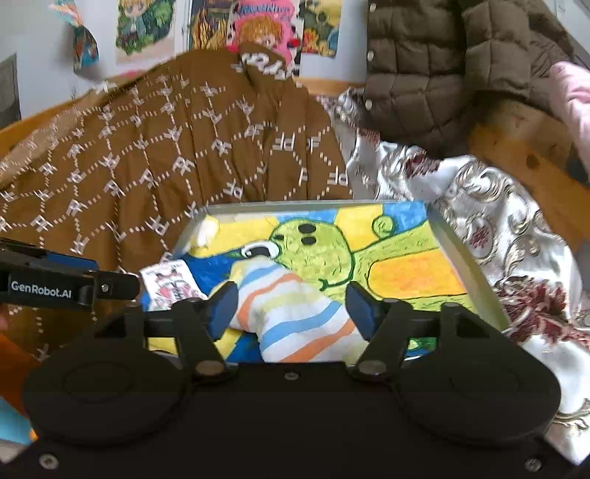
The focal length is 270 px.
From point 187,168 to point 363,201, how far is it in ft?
0.909

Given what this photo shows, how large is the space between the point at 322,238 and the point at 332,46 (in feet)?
2.504

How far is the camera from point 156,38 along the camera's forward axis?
0.669 m

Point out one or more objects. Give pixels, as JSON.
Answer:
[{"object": "tray", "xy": [468, 258]}, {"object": "striped sock", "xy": [295, 313]}]

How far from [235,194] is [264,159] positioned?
0.071 metres

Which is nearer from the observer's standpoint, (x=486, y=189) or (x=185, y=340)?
(x=185, y=340)

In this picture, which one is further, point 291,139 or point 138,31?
point 138,31

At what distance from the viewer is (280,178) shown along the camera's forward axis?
1.311ft

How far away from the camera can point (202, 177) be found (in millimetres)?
396

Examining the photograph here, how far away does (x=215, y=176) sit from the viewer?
40.1cm

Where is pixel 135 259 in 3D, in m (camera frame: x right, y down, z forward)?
(-0.222, 0.027, 0.322)

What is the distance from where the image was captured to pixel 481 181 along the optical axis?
33.2cm

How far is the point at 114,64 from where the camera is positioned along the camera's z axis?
68.7 cm

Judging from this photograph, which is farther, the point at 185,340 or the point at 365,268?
the point at 365,268

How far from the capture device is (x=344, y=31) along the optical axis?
720 mm

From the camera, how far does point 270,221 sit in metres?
0.390

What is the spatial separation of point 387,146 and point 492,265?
36.2cm

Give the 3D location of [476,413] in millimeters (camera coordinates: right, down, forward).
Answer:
(35, 35, 38)
